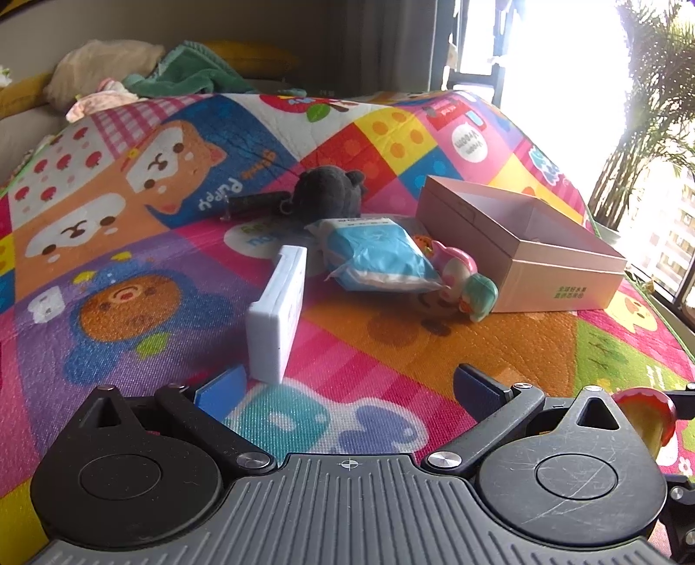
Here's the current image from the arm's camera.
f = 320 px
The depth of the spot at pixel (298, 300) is 20.6 cm.
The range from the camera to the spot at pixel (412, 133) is 44.3 cm.
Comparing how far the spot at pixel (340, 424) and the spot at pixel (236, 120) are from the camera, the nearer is the spot at pixel (340, 424).
